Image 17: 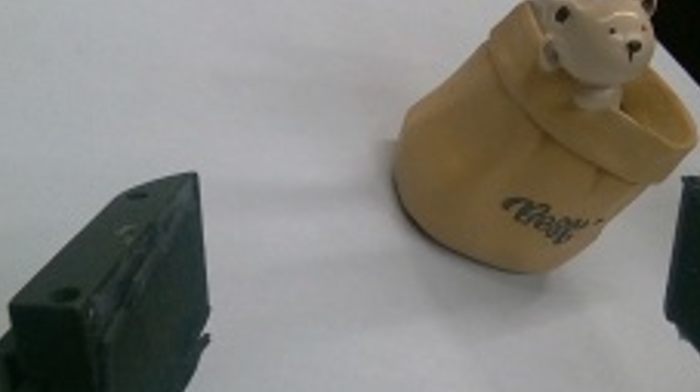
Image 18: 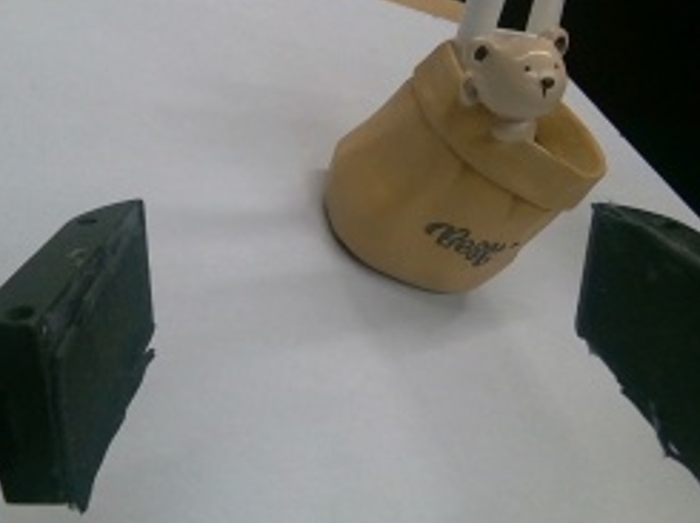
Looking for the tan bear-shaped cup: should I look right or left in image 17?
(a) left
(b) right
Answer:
b
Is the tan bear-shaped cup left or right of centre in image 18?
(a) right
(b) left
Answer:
a
